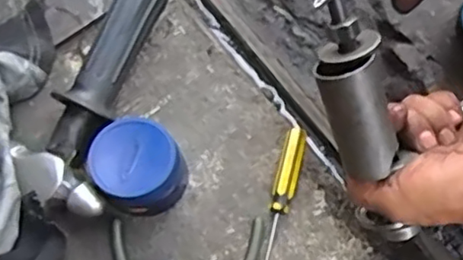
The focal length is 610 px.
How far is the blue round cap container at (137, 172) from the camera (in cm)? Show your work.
Edge pixels: (86, 166), (187, 166)
True size ≈ 7.4 cm
Size in pixels = 187 − 86 = 101 px
Distance = focal length × true size ÷ size in pixels = 610 × 7.4 ÷ 101 = 44.7 cm
